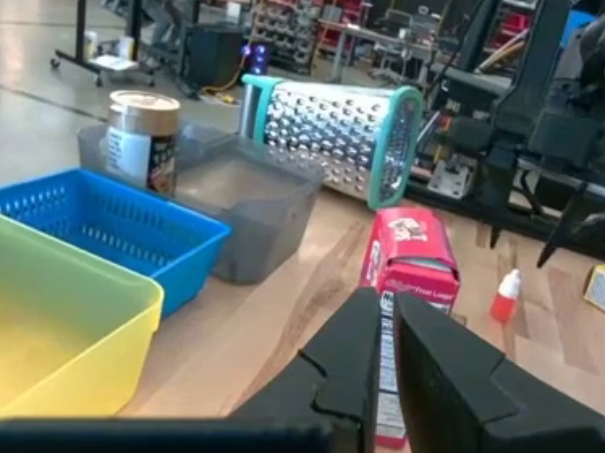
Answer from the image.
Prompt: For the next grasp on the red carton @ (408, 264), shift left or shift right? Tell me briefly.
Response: Right.

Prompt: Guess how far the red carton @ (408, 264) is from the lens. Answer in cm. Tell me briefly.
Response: Depth: 27.8 centimeters.

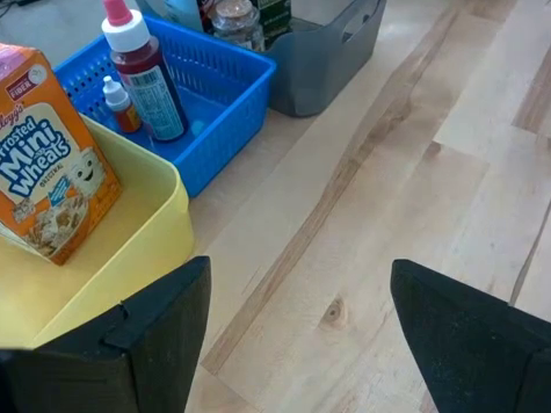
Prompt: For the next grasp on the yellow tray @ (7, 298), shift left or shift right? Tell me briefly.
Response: Left.

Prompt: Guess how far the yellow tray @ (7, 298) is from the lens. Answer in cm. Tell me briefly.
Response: Depth: 24.6 centimeters.

